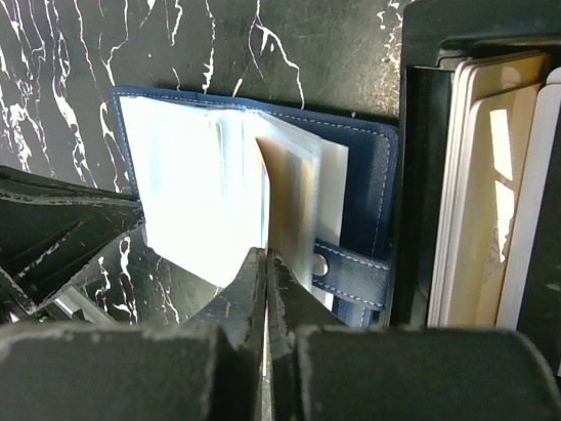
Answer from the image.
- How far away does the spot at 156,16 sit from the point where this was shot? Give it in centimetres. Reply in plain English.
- The spot at 156,16 has a depth from the camera of 19.3 cm.
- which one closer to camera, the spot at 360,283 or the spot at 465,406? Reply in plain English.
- Weighing the spot at 360,283 against the spot at 465,406 for camera distance, the nearer is the spot at 465,406.
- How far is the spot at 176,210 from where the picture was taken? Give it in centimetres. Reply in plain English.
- From where the picture was taken, the spot at 176,210 is about 21.1 cm away.
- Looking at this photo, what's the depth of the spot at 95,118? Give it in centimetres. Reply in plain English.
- The distance from the camera to the spot at 95,118 is 25.4 cm.
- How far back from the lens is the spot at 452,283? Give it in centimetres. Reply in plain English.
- The z-distance from the camera to the spot at 452,283 is 10.6 cm.
